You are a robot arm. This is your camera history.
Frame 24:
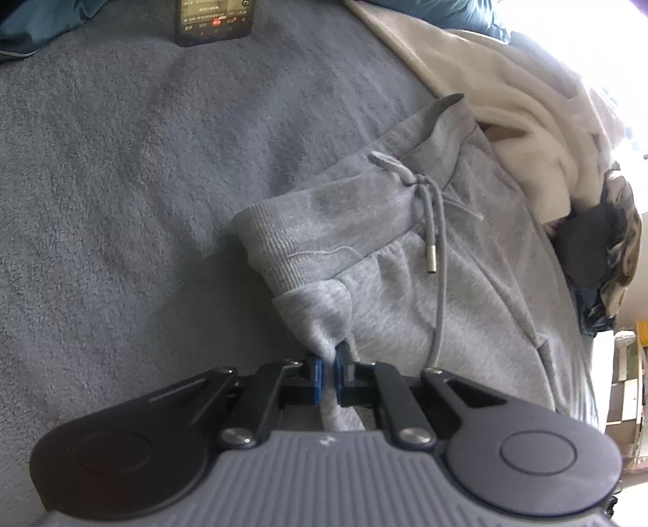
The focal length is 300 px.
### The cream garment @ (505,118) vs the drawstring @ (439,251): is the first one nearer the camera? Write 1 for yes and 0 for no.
0

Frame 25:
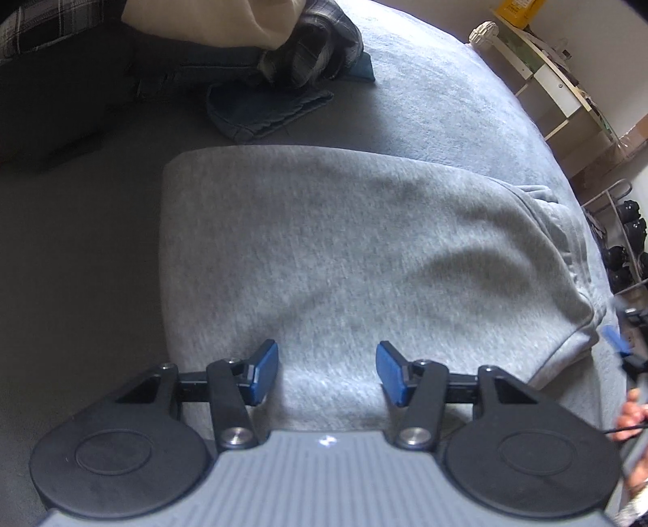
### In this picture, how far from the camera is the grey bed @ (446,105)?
15.3in.

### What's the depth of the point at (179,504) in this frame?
1.6in.

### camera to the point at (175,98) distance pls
8.7in.

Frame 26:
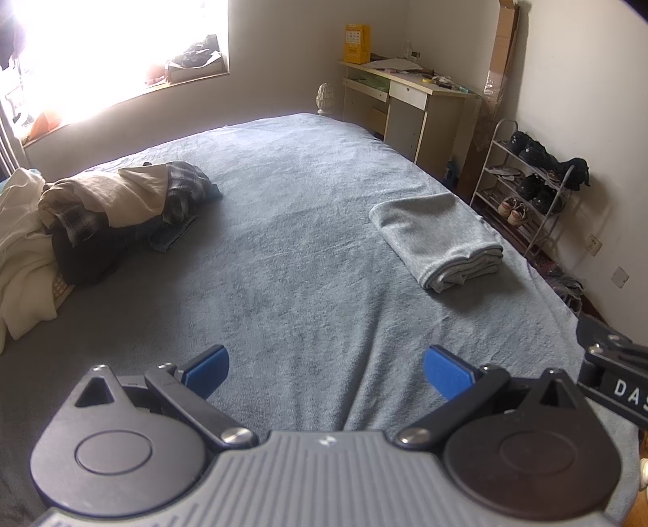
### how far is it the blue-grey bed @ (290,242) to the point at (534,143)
51.8in.

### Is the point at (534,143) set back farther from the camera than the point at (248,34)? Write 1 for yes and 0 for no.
0

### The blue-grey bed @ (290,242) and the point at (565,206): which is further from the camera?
The point at (565,206).

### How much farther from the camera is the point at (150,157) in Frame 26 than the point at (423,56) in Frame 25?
19.6in.

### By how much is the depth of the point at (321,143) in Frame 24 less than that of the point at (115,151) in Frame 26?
49.6in.

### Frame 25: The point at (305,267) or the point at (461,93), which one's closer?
The point at (305,267).

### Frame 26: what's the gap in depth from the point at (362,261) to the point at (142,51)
30.7in.

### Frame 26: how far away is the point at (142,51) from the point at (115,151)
32.4in.

